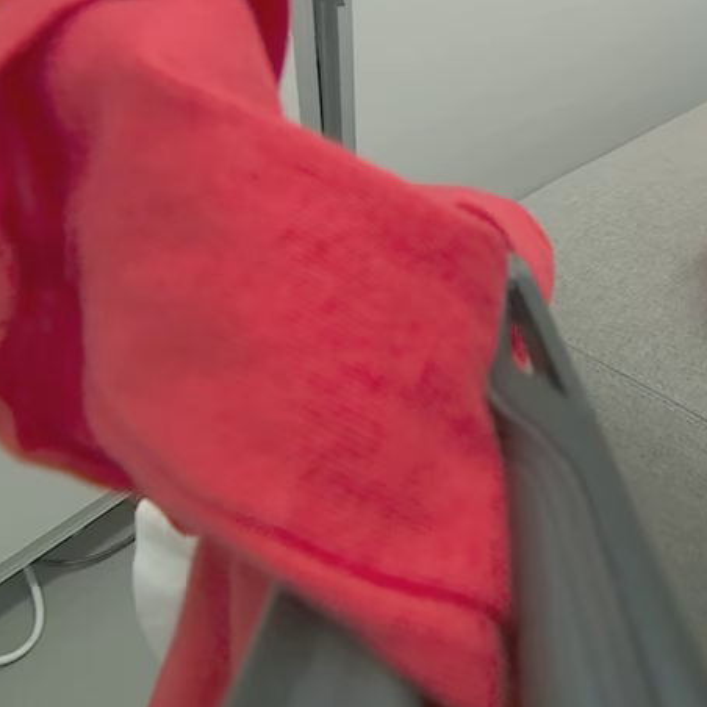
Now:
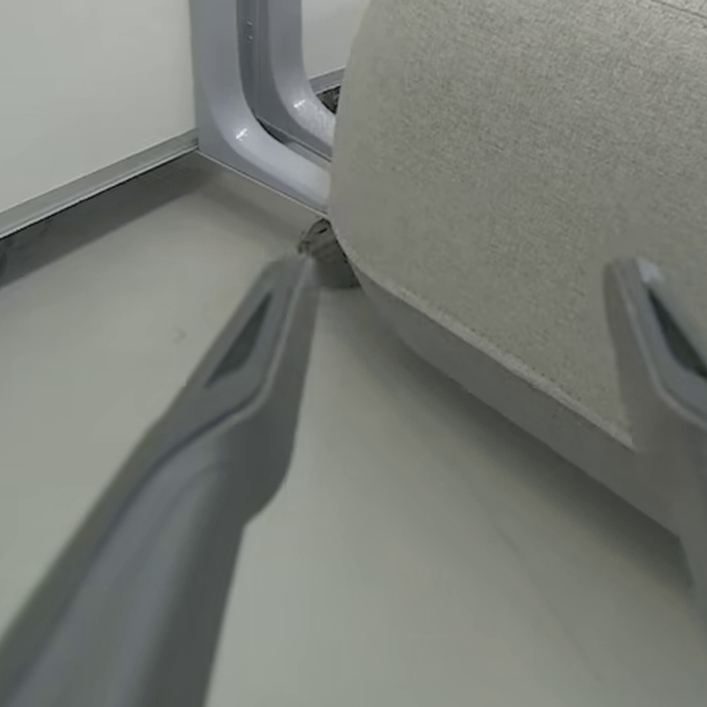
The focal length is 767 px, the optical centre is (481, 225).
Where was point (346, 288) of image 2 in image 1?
hidden
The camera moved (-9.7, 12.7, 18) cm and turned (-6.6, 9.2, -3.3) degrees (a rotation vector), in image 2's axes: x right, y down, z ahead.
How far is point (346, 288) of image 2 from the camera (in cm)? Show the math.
Match in image 1: hidden, so can't triangulate
Depth ≈ 64.3 cm
